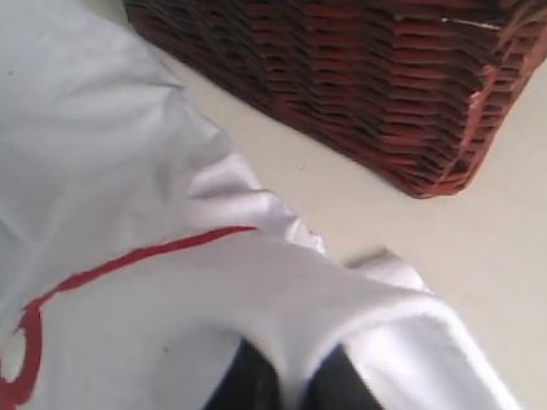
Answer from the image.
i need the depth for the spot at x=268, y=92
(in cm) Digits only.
40.4
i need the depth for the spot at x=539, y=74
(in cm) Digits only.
42.7
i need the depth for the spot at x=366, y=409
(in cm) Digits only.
9.0
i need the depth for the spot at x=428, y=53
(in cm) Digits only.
26.0
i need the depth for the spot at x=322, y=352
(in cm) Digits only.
10.1
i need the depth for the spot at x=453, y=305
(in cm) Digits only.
37.9
